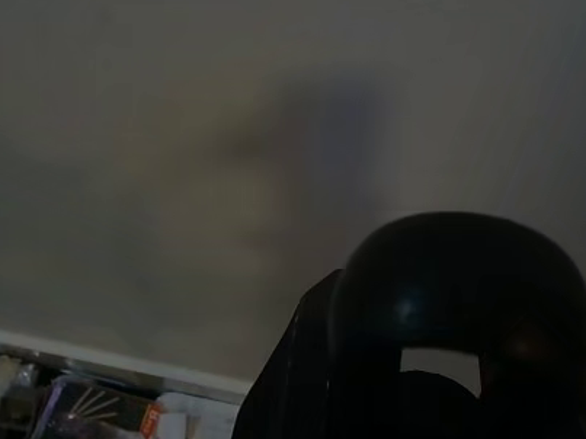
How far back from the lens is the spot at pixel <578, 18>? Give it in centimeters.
20.4 cm
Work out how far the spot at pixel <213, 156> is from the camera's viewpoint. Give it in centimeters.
33.6 cm
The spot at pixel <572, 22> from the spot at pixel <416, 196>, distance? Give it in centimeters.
13.3 cm
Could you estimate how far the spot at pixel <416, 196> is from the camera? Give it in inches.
12.6 in
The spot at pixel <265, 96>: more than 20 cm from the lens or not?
yes
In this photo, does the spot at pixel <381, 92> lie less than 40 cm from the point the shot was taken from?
yes
